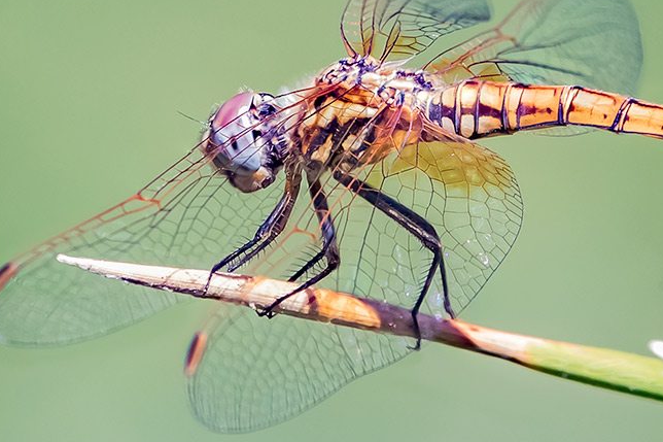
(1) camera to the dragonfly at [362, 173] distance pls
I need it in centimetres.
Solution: 4.9
